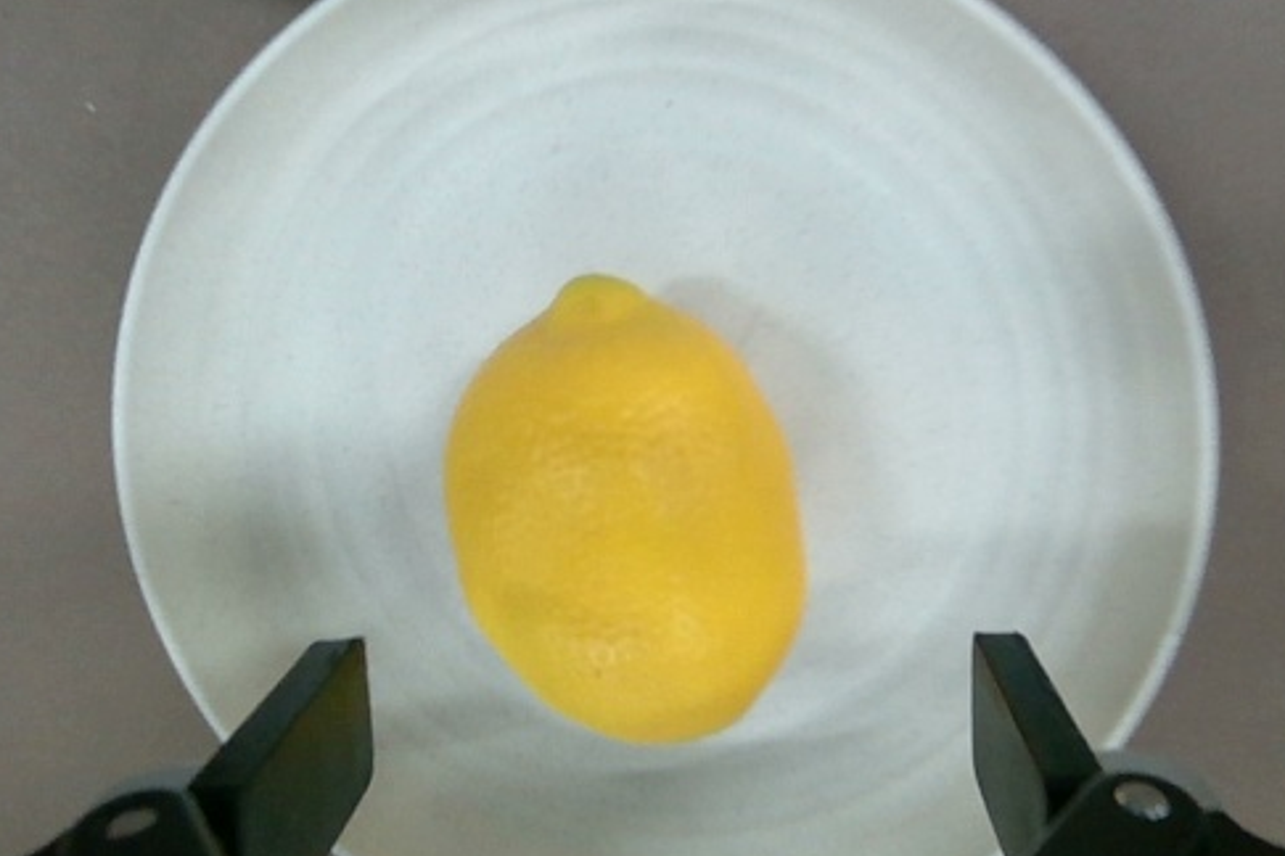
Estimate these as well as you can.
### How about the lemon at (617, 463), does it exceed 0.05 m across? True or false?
True

